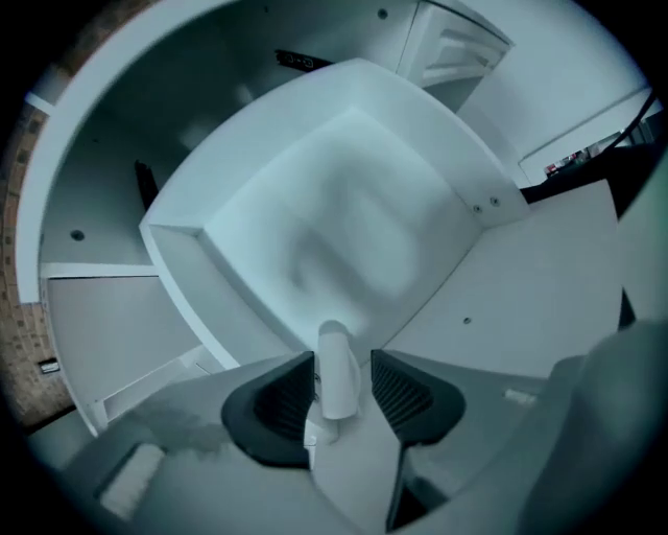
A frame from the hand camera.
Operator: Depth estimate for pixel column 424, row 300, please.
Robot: The distance between the lens and pixel column 424, row 300 is 20.7cm.
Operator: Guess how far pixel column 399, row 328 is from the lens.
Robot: Along the camera's viewing axis, pixel column 399, row 328 is 20.9cm out.
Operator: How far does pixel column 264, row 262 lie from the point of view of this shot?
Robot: Pixel column 264, row 262 lies at roughly 20.6cm from the camera.
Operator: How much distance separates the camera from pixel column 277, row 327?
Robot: Pixel column 277, row 327 has a depth from the camera of 20.9cm.
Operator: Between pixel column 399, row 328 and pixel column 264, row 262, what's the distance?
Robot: distance from pixel column 399, row 328 to pixel column 264, row 262 is roughly 21.0cm
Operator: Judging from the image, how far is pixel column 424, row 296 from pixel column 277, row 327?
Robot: Going straight from pixel column 424, row 296 to pixel column 277, row 327 covers 21.4cm.
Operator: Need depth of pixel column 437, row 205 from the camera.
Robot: In camera coordinates, pixel column 437, row 205 has a depth of 20.4cm.
